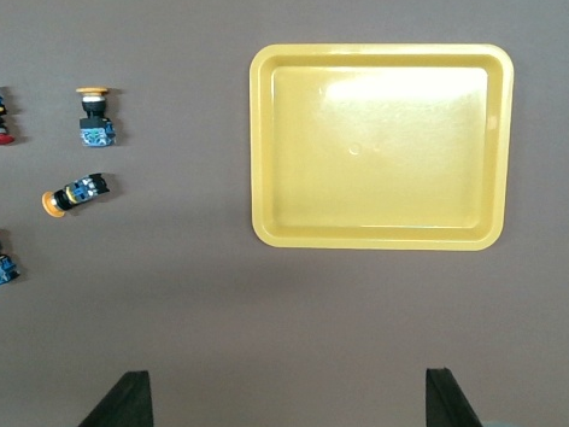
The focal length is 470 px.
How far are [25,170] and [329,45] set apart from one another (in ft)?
1.528

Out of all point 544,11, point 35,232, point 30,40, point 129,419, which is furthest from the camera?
point 35,232

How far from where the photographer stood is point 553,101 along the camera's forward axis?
0.576 m

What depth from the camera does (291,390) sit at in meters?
0.699

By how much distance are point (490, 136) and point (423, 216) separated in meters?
0.136

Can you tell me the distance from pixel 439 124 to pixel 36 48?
0.557 metres

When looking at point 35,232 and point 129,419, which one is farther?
point 35,232

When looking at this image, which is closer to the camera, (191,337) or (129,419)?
(129,419)

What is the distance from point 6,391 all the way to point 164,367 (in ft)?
0.859

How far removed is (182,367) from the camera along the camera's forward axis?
0.716 m

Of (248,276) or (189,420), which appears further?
(189,420)

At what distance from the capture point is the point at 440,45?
0.567 metres

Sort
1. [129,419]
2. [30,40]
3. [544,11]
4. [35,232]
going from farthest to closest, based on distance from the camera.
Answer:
1. [35,232]
2. [30,40]
3. [544,11]
4. [129,419]

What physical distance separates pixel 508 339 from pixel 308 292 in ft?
0.960

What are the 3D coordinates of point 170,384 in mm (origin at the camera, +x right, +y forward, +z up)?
(-172, 724, -259)

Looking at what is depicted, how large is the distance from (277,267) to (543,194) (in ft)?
1.232

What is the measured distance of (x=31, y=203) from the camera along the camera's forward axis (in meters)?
0.701

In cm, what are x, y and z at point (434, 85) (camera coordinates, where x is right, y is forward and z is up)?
(19.6, 59.4, 16.8)

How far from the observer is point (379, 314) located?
65.9 cm

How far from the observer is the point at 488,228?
1.958 ft

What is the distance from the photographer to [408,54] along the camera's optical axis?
575mm

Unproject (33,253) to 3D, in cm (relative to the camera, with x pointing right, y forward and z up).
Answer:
(-36.9, 71.5, -5.9)

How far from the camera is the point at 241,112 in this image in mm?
635
